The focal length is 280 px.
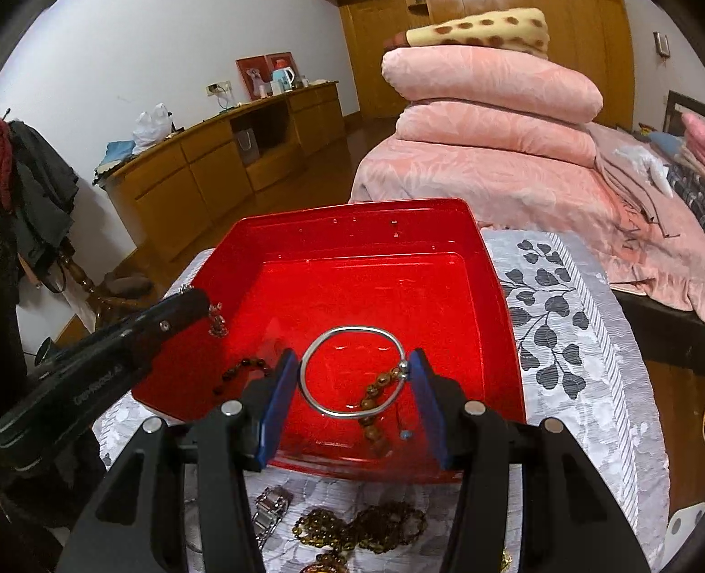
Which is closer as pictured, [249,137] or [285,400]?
[285,400]

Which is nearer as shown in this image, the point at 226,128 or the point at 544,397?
the point at 544,397

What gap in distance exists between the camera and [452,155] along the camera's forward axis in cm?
65.5

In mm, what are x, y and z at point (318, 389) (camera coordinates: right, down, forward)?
(-26, 80, 205)

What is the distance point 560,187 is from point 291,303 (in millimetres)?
646

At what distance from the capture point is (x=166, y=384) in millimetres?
177

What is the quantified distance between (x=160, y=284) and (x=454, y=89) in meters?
1.650

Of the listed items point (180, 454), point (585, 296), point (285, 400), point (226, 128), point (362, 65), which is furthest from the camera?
point (362, 65)

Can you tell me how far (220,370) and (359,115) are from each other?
13.251ft

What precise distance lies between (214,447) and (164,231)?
1592 millimetres

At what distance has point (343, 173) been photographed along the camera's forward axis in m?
1.853

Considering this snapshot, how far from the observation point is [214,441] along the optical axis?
6.0cm

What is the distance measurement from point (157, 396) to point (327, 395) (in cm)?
13.7

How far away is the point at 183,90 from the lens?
136.5cm

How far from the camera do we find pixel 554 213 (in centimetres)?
48.8

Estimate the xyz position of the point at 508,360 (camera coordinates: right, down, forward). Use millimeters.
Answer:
(86, 41, 133)

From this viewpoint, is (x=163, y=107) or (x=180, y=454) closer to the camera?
(x=180, y=454)

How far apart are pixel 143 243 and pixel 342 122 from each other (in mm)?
2136

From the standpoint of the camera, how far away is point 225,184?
152.9 centimetres

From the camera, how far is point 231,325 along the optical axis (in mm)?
271

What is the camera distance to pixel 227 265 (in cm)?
27.4

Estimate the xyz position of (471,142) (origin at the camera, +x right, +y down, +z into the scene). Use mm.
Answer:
(337, -410, 665)

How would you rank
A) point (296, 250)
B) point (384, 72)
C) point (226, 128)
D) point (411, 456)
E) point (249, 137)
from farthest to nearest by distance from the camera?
point (249, 137)
point (226, 128)
point (384, 72)
point (296, 250)
point (411, 456)
